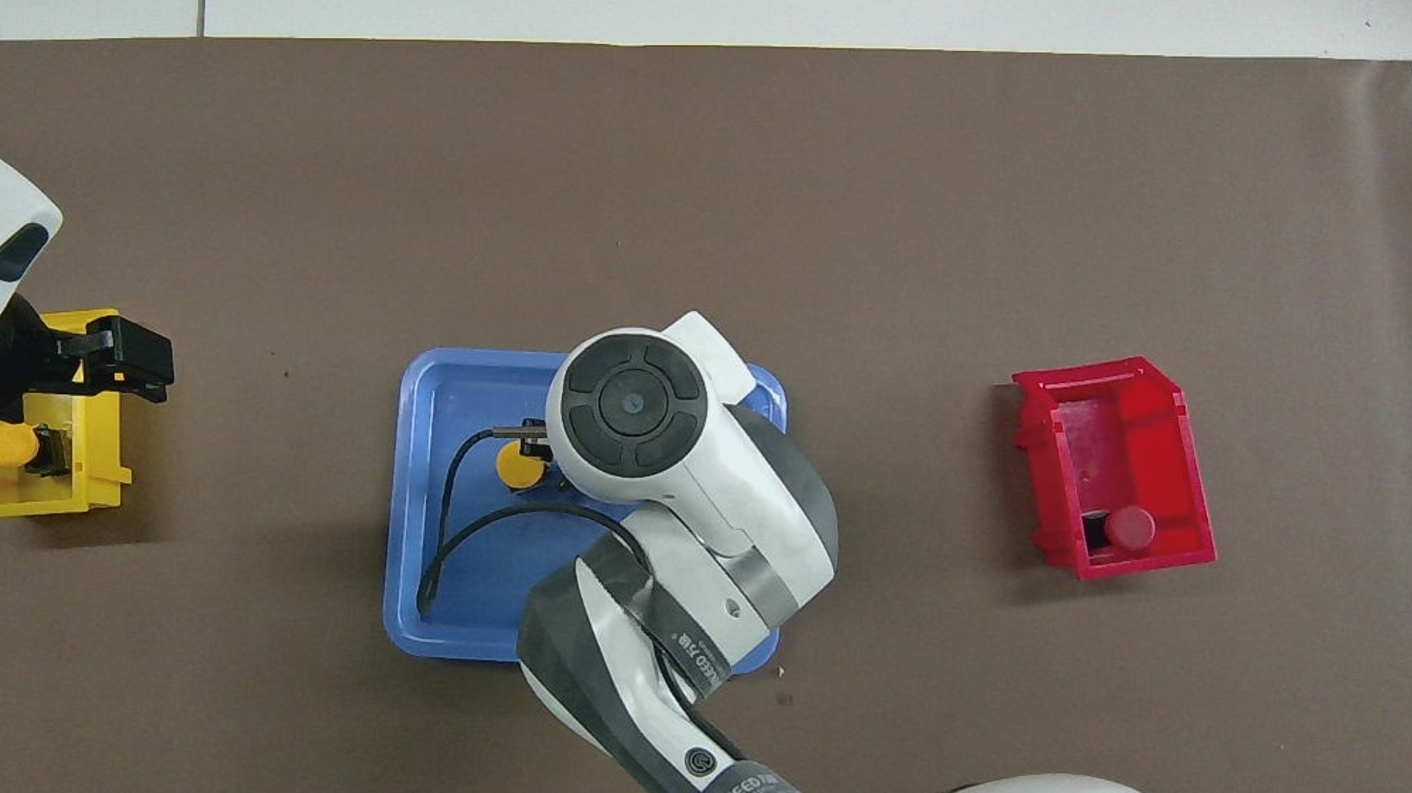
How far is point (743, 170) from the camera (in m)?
0.887
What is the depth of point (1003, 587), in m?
0.844
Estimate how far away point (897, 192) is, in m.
0.883
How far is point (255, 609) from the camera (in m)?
0.845
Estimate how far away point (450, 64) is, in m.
0.890
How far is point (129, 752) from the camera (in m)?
0.818
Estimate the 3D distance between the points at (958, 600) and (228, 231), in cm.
73.0
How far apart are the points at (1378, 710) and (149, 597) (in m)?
1.068
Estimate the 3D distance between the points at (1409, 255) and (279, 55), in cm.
104.7
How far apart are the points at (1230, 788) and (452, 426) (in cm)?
73.6
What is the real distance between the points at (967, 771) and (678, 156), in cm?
59.7
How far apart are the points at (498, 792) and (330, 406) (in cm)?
36.7
